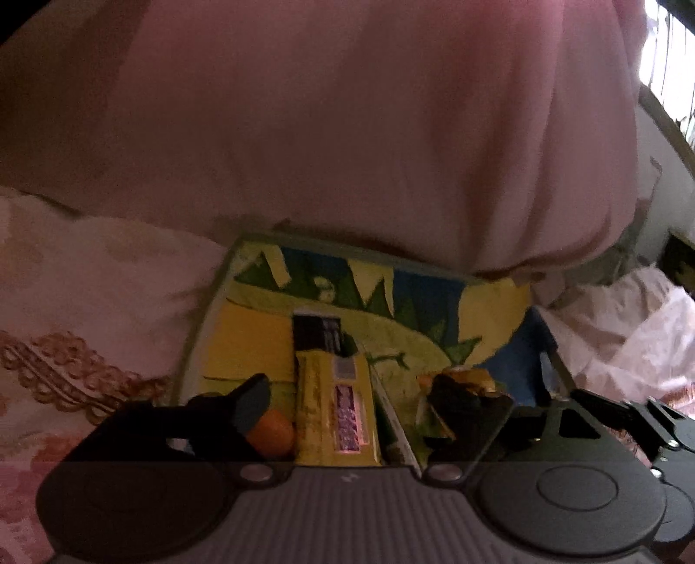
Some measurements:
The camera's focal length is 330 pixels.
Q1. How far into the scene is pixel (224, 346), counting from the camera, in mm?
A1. Maybe 239mm.

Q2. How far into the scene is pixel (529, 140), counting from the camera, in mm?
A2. Maybe 331mm.

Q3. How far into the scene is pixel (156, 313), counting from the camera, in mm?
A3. Maybe 220mm.

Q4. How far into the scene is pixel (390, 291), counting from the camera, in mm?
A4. Maybe 361mm.

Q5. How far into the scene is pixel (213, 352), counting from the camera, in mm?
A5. Maybe 231mm.

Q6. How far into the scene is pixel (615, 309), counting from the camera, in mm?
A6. Maybe 458mm.

